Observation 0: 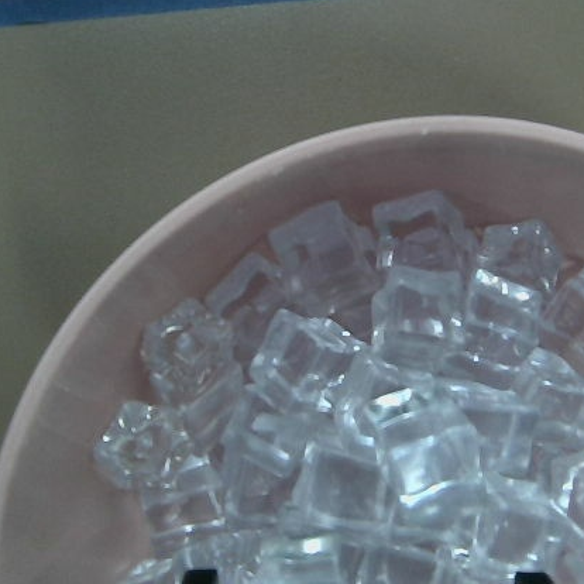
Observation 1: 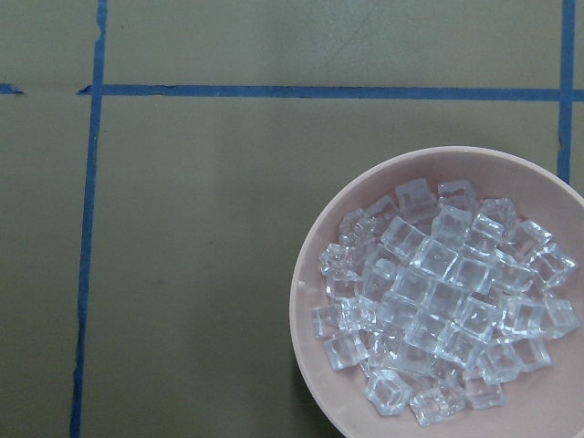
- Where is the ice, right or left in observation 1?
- right
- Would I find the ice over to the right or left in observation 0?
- right
